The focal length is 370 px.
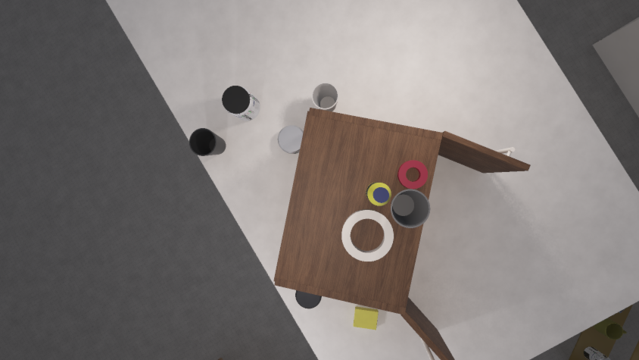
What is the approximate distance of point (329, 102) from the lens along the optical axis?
3.652ft

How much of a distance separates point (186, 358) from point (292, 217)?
167.0 cm

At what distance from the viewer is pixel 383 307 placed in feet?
2.715

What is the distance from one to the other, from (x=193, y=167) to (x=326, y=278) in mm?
1443

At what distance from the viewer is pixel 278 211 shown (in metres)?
1.131

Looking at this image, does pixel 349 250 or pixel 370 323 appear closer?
pixel 349 250

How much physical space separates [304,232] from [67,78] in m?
2.030

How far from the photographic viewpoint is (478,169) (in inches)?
41.22

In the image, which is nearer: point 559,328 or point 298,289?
point 298,289

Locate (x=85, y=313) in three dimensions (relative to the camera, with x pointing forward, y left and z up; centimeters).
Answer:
(210.8, 135.4, -77.0)

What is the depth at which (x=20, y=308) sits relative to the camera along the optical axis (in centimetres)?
214.2

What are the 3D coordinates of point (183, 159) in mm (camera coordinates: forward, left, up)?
(2057, 764, 115)

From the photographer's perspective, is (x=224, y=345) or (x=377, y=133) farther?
(x=224, y=345)

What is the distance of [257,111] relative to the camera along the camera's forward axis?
1104 millimetres

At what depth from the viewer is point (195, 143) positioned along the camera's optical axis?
3.496 feet

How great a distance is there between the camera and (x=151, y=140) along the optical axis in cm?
207.3

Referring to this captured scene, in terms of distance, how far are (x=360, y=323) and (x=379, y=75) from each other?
29.39 inches
